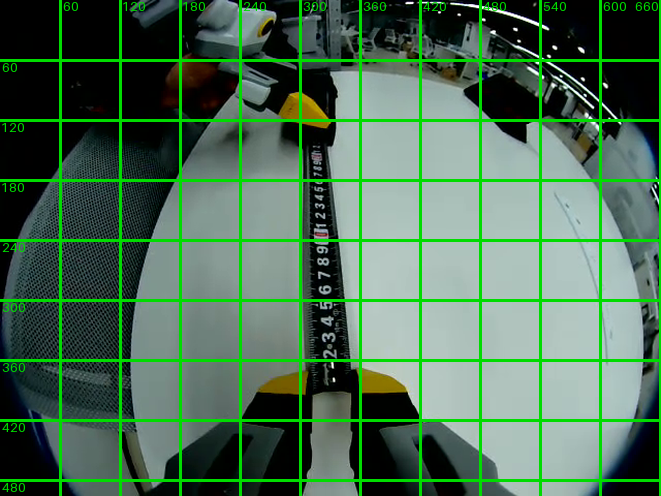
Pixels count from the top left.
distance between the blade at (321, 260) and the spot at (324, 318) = 37 millimetres.
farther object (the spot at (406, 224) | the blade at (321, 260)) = The spot at (406, 224).
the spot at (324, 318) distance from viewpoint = 119 millimetres.
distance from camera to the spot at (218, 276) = 154 millimetres.
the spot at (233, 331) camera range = 136 millimetres.
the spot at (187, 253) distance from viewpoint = 164 millimetres.
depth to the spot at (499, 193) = 197 millimetres.
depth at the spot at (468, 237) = 169 millimetres.
